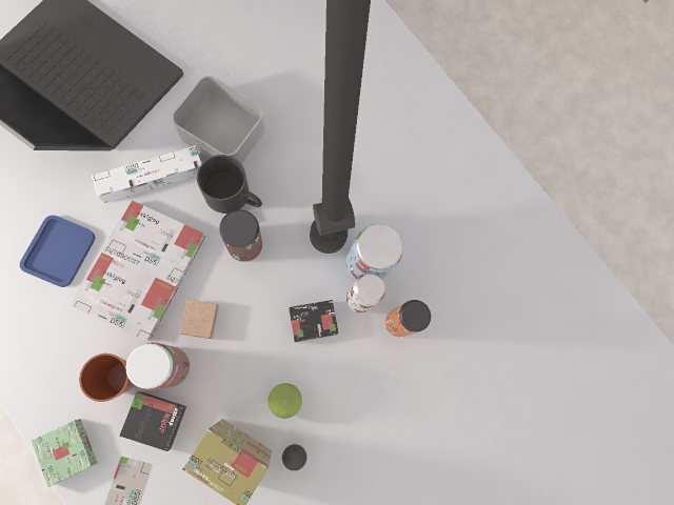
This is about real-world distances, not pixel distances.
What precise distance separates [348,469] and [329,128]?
0.60 m

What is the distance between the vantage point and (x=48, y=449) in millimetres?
865

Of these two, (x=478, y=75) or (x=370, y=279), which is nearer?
(x=370, y=279)

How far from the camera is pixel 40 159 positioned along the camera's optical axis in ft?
3.27

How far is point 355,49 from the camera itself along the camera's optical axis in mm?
524

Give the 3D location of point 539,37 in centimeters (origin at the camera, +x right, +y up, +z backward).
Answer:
(71.4, 75.8, -186.7)

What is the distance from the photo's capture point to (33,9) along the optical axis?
105.1 centimetres

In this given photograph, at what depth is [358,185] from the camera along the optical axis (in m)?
1.04

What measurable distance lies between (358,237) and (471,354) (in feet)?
1.07

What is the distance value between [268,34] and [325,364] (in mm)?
682

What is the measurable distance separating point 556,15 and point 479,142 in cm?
113.0

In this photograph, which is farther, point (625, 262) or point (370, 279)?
point (625, 262)

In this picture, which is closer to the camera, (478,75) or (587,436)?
(587,436)

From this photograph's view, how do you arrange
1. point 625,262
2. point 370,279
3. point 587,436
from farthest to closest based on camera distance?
point 625,262 > point 587,436 > point 370,279

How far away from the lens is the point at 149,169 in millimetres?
972

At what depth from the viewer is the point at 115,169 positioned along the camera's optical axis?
96.7 centimetres

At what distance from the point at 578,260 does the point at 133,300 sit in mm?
849

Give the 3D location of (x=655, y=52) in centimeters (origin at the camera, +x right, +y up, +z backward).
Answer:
(114.0, 71.8, -189.8)

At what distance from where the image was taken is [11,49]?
102.7 cm

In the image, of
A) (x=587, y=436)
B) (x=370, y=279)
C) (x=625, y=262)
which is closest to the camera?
(x=370, y=279)

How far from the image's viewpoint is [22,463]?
1423mm

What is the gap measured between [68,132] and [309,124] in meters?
0.44

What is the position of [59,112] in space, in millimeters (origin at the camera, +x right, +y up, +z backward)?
(-519, 263, -992)
